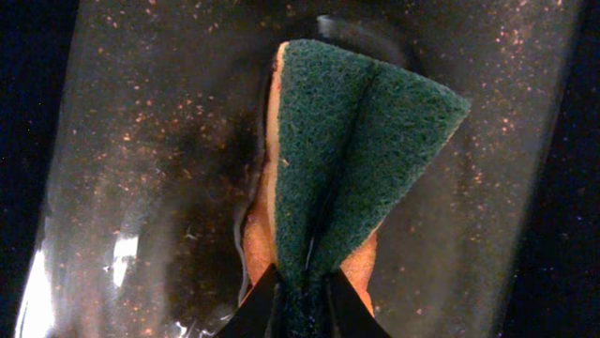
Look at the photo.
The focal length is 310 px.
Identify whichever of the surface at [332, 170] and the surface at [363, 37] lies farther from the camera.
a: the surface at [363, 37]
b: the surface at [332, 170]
a
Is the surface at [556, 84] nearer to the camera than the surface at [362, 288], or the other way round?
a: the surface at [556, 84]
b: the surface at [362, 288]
b
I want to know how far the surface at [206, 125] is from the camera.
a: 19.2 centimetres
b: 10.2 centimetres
b
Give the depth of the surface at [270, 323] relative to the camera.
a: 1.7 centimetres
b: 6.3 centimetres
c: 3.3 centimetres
b
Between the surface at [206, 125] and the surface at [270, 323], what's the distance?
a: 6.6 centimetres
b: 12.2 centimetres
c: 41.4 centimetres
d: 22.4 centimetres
a
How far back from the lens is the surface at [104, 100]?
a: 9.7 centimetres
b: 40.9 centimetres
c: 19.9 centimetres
a
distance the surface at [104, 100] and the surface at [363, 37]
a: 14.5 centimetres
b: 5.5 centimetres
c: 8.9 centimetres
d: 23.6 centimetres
c
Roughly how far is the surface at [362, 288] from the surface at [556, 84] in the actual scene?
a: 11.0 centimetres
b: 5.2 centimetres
a
